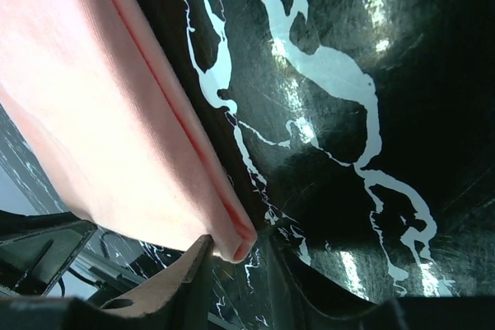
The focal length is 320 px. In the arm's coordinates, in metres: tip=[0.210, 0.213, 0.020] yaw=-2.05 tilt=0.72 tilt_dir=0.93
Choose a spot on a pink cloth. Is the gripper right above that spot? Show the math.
Pink cloth: at (79, 72)
Going straight down, the gripper lands at: (239, 243)
Offset right in the picture ≈ -0.074 m
Offset up in the picture ≈ 0.065 m
Picture right, in the arm's axes = (cos(yaw), sin(yaw)) = (cos(-2.05), sin(-2.05)) = (-0.461, -0.887)
Picture up, in the arm's axes = (-sin(yaw), cos(yaw)) = (0.887, -0.461)
Move = offset right × picture right + offset up × picture up = -0.074 × (-0.461, -0.887) + 0.065 × (0.887, -0.461) = (0.092, 0.036) m
Goal = tip + move = (0.210, 0.213) + (0.092, 0.036) = (0.302, 0.249) m
Distance to move = √(0.092² + 0.036²) = 0.099 m
Lined up (within 0.02 m)? 0.099 ≥ 0.02, so no
